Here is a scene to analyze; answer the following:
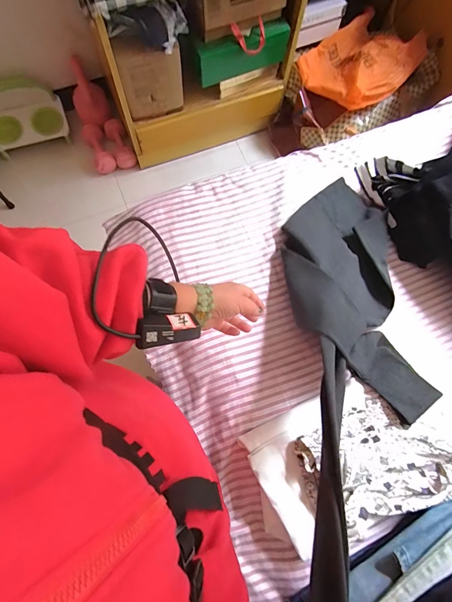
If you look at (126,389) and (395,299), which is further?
(395,299)

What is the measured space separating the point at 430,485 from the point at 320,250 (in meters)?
0.482

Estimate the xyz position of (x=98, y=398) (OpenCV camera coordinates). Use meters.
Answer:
(-0.144, 0.110, 0.365)

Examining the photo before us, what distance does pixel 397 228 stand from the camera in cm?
76.0

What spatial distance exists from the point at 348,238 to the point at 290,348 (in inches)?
11.33

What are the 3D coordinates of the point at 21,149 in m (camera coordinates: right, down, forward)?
(-0.928, -0.685, 1.496)

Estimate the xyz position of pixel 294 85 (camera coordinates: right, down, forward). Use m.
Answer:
(0.281, -0.885, 1.397)

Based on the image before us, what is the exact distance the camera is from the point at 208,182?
0.777 m

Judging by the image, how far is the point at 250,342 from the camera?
675 mm

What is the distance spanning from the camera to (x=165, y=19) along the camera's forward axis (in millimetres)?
1045

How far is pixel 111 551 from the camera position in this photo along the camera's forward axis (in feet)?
0.556

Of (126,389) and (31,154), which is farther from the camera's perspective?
(31,154)

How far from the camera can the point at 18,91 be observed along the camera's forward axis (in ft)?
4.660

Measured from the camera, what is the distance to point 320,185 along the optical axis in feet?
2.606

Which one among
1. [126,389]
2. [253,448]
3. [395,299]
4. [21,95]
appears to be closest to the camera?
[126,389]

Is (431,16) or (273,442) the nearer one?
(273,442)

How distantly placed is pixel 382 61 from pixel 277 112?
430 millimetres

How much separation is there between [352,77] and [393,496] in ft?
4.917

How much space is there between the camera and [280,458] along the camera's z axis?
0.585m

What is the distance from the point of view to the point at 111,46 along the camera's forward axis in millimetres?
1071

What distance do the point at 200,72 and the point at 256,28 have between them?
232 millimetres

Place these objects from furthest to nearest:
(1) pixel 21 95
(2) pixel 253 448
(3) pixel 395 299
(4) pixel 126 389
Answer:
(1) pixel 21 95, (3) pixel 395 299, (2) pixel 253 448, (4) pixel 126 389

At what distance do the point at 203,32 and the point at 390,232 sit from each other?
0.938 m
